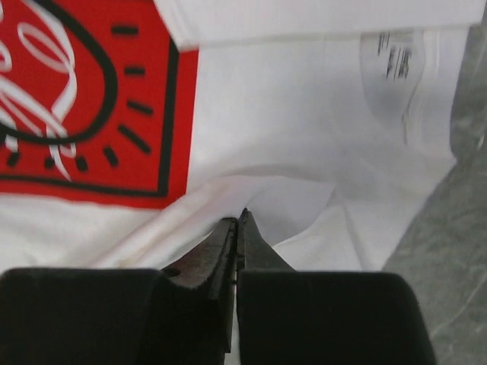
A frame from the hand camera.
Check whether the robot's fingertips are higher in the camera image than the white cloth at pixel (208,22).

no

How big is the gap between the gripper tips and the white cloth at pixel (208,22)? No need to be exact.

111 mm

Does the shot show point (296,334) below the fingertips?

yes

